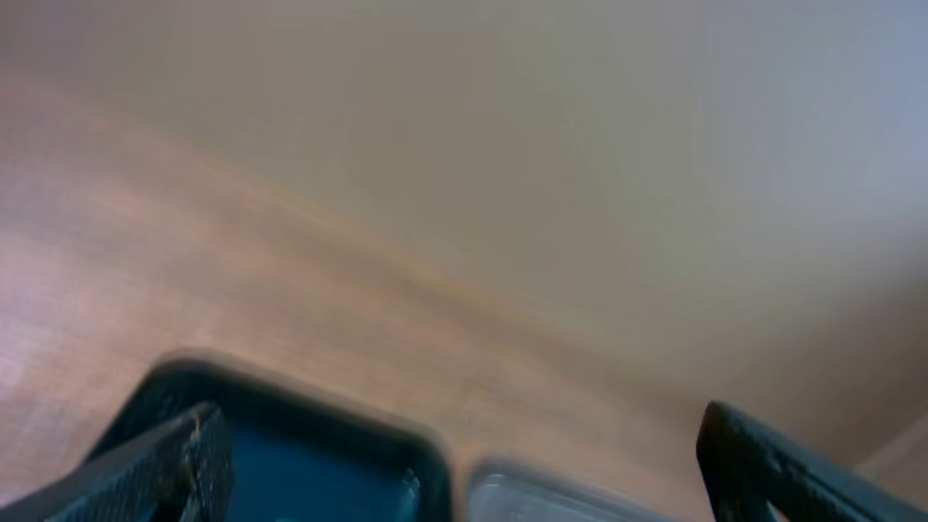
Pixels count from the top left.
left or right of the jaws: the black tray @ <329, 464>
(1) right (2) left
2
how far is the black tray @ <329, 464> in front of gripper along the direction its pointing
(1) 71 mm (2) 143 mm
2
